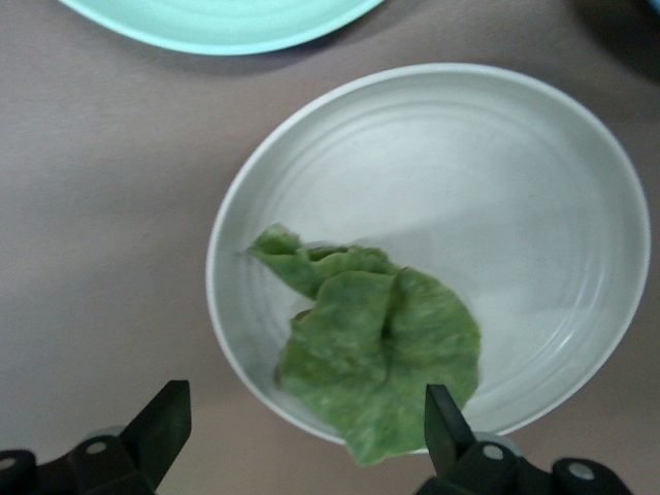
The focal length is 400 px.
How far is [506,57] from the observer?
164mm

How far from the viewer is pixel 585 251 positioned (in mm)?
188

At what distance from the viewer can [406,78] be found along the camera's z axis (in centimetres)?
14.9

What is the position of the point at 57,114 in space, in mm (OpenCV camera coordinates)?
(-124, -61, 177)

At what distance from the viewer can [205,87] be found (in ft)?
0.56

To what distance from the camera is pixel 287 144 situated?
0.543ft

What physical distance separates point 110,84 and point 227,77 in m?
0.05

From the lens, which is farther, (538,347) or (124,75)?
(538,347)

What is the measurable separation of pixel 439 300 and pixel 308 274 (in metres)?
0.07

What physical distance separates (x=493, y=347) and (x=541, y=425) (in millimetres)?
78

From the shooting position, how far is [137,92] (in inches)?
6.81

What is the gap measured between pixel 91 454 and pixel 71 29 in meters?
0.16

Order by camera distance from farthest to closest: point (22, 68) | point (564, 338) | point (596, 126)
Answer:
1. point (564, 338)
2. point (22, 68)
3. point (596, 126)

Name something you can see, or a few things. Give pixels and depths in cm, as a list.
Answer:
- pale mint-green plate (217, 21): 14.6 cm
- lettuce (382, 351): 20.3 cm
- beige plate (516, 155): 17.4 cm

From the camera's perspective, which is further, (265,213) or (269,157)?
(265,213)

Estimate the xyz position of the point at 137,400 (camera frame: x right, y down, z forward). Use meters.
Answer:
(-0.121, 0.092, 0.246)

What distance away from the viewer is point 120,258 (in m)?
0.21

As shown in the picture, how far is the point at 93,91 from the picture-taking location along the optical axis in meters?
0.17
